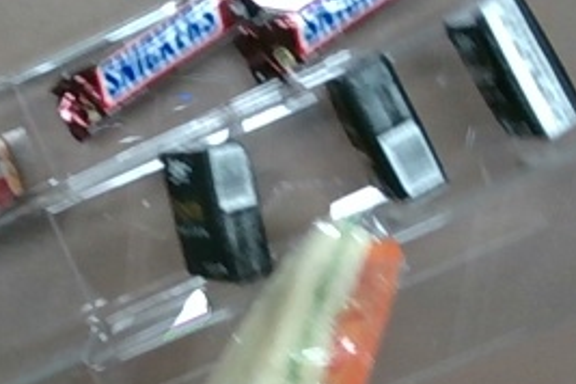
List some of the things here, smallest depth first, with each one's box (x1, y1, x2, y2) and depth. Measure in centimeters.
- chocolate bar: [326, 54, 447, 201]; 40.8 cm
- chocolate bar: [162, 142, 272, 283]; 41.8 cm

